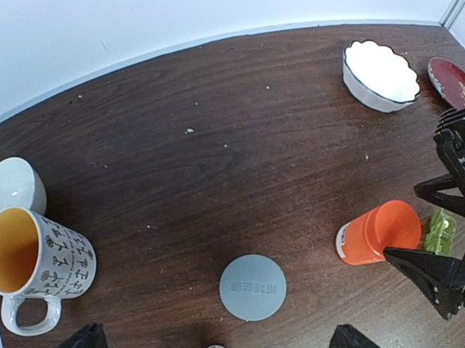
> Packing a shelf left to right in the order shown in the photo, does the orange bottle at <392, 225> go in after or before the patterned mug at <31, 242>?
after
> Should a stitched panorama frame go on the right or left edge to reveal more space on the side of the gripper opposite the patterned mug at <31, 242>?
right
> For the orange bottle at <392, 225> to stay on its side of the gripper but get farther away, must it move left or right in the camera's view?
right
